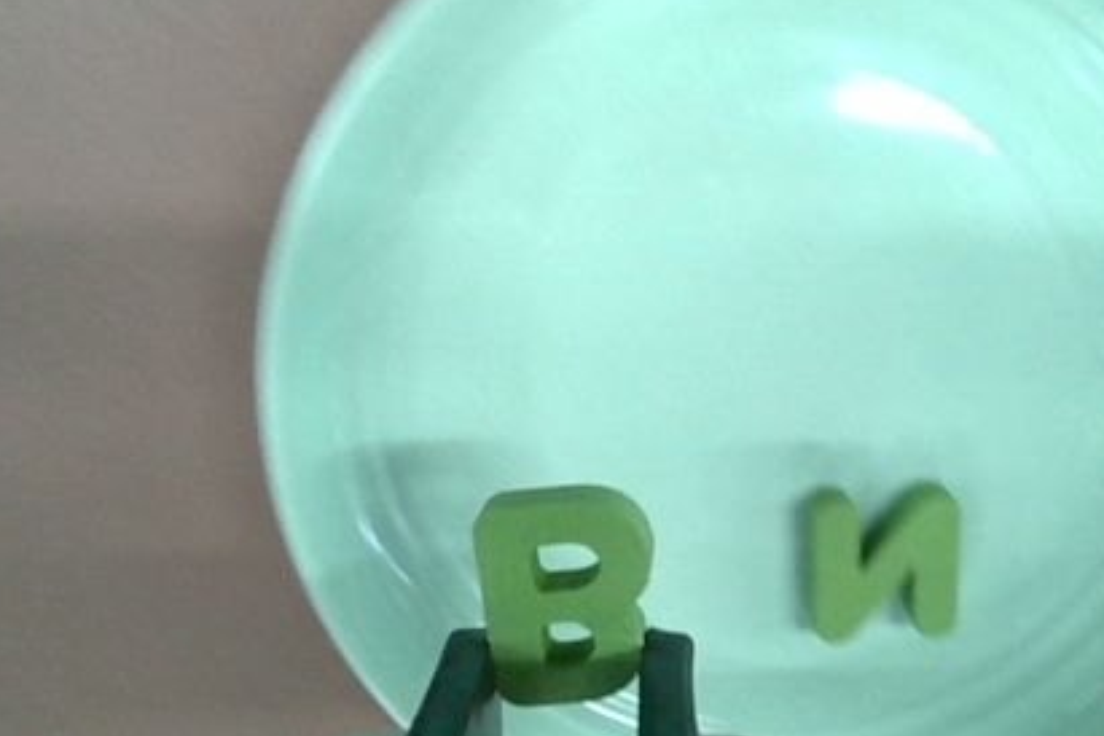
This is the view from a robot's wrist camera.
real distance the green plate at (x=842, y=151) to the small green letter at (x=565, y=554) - 10 centimetres
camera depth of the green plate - 20 centimetres
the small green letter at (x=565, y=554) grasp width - 2 centimetres
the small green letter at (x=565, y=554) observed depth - 15 centimetres
